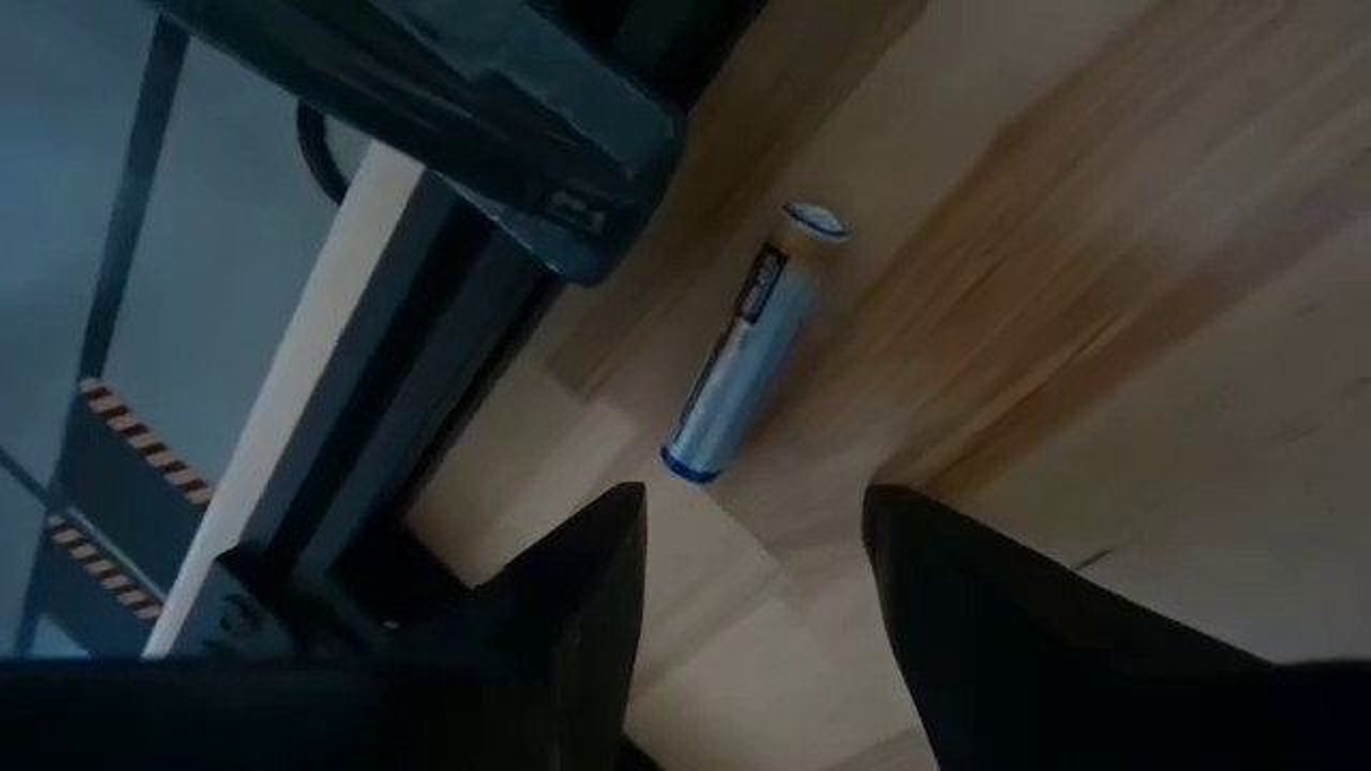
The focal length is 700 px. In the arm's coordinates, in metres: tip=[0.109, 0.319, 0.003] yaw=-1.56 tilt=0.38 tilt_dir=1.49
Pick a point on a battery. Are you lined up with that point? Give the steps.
Battery: pixel (748, 341)
Going straight down, the gripper lands at: (760, 504)
Offset right in the picture ≈ 0.000 m
Offset up in the picture ≈ 0.029 m
Picture right, in the arm's axes = (cos(yaw), sin(yaw)) = (cos(-1.56), sin(-1.56)) = (0.011, -1.000)
Picture up, in the arm's axes = (-sin(yaw), cos(yaw)) = (1.000, 0.011)
Move = offset right × picture right + offset up × picture up = 0.000 × (0.011, -1.000) + 0.029 × (1.000, 0.011) = (0.029, 0.000) m
Target = tip + move = (0.109, 0.319) + (0.029, 0.000) = (0.138, 0.319) m
Distance to move = √(0.029² + 0.000²) = 0.029 m
Lined up (within 0.02 m)? 0.029 ≥ 0.02, so no
